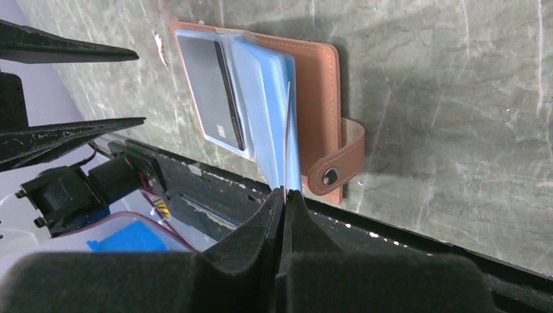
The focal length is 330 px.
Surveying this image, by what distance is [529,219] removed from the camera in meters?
0.132

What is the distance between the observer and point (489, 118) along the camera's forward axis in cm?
12.5

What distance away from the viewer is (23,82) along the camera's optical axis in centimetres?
68.1

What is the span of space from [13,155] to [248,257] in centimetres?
17.3

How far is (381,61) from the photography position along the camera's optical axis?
14.8 centimetres

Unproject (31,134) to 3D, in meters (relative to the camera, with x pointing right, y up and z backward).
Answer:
(-0.132, 0.012, -0.186)

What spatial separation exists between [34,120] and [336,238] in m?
0.723

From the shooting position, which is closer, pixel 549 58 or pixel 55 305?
pixel 55 305

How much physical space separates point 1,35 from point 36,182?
0.349 metres

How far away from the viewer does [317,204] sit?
0.802 feet

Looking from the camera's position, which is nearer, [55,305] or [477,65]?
[55,305]

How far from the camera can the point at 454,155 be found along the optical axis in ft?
0.471

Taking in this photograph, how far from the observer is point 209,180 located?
1.231 feet

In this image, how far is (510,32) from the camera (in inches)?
4.19

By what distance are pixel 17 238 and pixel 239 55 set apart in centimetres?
41.2

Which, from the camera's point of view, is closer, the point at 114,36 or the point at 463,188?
the point at 463,188

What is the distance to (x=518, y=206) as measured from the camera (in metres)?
0.133

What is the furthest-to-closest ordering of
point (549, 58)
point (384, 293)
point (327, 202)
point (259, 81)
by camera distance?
point (327, 202), point (259, 81), point (549, 58), point (384, 293)

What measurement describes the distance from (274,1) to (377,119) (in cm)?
8.5

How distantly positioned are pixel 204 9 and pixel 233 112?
72 mm

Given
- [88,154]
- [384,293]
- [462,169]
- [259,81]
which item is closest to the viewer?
[384,293]

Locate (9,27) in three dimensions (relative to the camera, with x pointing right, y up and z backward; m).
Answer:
(-0.137, 0.066, -0.177)

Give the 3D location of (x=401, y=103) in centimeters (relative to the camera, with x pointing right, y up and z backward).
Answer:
(5.9, 2.5, -15.1)
